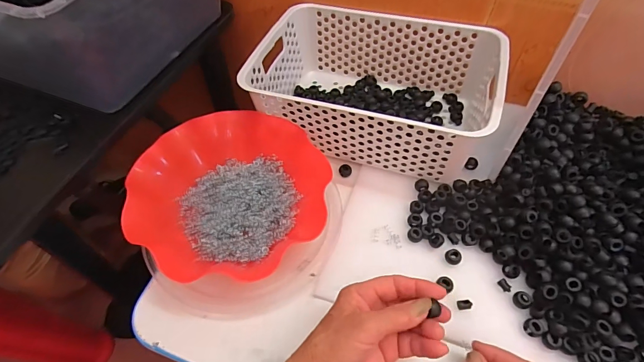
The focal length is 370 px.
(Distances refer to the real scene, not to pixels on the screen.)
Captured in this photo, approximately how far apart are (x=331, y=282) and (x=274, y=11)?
1.397 feet

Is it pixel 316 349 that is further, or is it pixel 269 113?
pixel 269 113

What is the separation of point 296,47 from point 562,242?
17.55 inches

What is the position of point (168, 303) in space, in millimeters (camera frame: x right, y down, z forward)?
(-168, 135, 401)

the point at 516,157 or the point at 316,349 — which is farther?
the point at 516,157

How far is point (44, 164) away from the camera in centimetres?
39.5

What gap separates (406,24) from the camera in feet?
1.71

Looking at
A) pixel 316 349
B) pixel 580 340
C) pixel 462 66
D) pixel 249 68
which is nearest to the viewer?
pixel 316 349

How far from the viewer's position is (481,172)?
1.619ft

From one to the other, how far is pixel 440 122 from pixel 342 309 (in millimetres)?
329

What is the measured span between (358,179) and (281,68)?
21.3cm

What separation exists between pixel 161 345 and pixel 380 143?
0.33 m

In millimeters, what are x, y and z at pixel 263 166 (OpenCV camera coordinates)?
(-77, -19, 481)

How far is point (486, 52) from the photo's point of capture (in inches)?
19.51

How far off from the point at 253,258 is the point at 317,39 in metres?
0.37

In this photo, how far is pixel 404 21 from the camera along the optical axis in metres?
0.52

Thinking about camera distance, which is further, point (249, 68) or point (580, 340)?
point (249, 68)

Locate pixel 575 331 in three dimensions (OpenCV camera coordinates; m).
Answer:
(0.250, 0.148, 0.360)

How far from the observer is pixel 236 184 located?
46.2cm

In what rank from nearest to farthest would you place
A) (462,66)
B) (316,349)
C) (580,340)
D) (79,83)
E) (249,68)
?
(316,349), (580,340), (79,83), (249,68), (462,66)

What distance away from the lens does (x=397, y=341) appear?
333 mm

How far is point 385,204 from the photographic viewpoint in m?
0.46

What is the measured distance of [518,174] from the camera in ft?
1.44
